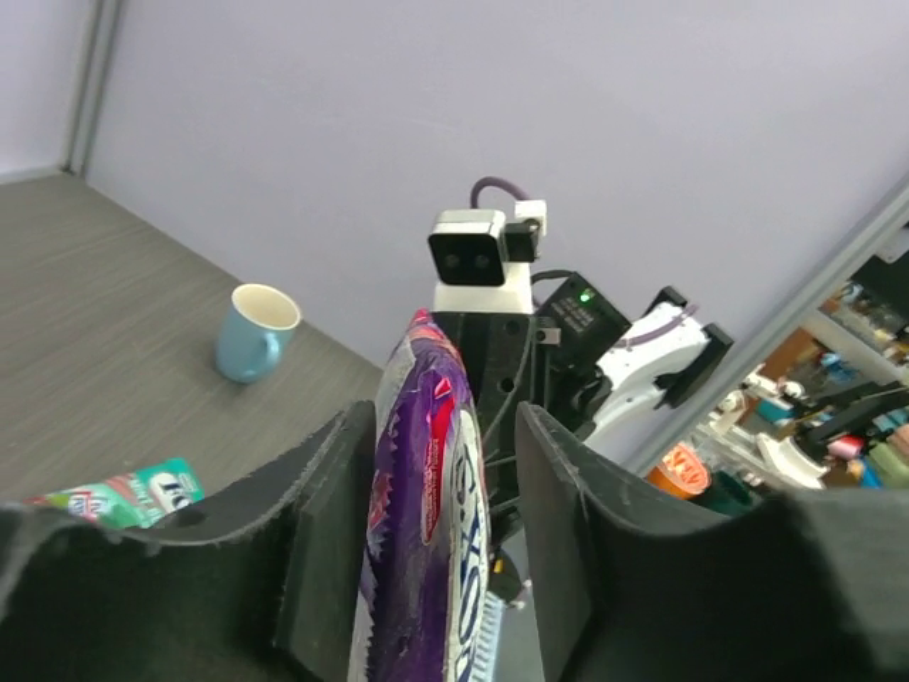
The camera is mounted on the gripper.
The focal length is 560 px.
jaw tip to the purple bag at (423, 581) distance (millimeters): 43
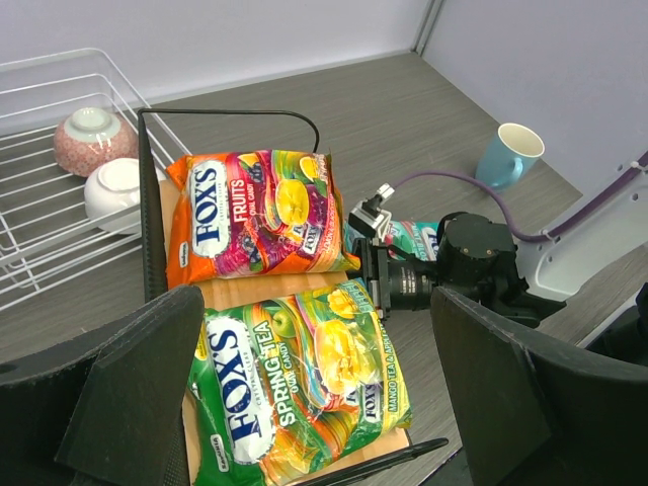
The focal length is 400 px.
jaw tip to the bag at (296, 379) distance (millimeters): 139
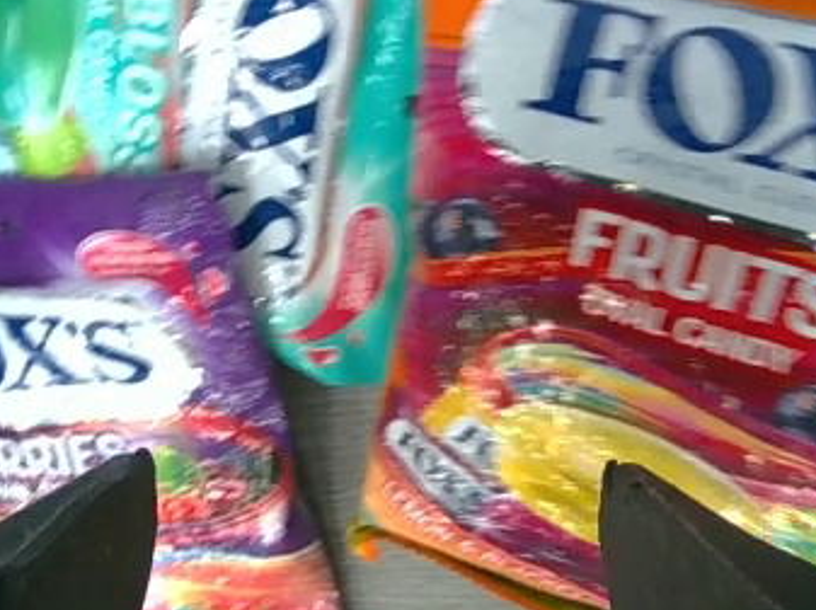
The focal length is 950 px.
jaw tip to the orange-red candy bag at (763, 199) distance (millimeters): 75
